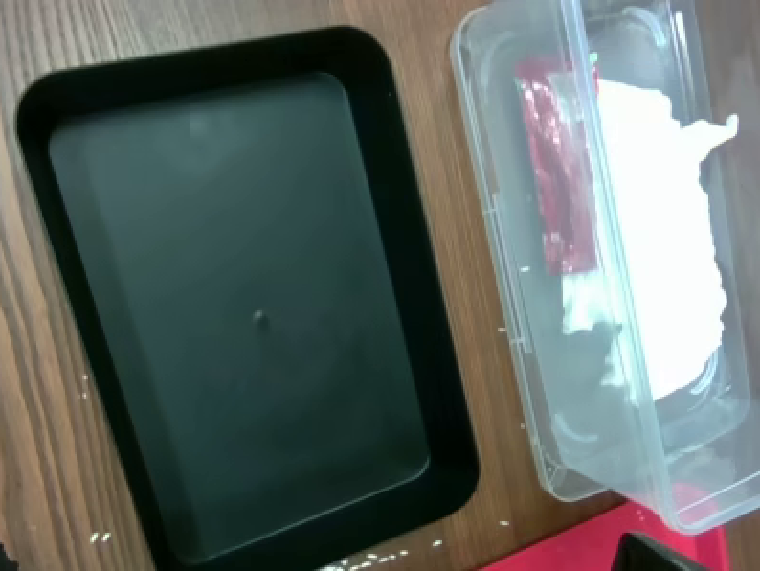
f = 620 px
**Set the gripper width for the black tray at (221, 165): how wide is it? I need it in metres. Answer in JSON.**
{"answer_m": 0.195}

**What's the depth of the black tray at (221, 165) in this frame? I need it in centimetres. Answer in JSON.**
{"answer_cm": 33.9}

